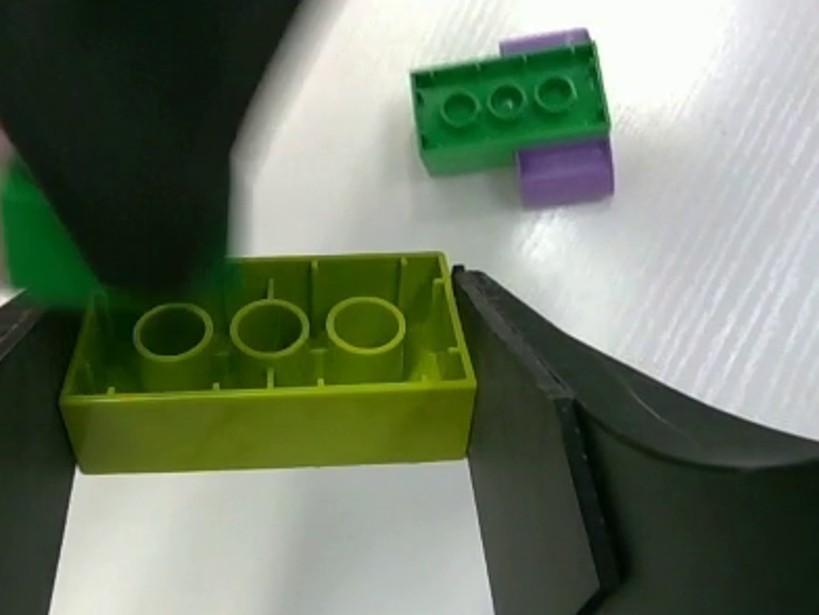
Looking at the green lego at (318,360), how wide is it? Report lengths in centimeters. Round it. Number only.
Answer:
3
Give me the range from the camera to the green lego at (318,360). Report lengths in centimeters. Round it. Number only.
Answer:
13
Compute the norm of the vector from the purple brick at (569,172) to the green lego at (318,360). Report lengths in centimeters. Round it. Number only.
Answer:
17
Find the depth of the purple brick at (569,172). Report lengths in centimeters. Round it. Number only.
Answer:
28
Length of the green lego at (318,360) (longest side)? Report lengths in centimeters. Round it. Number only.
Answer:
6
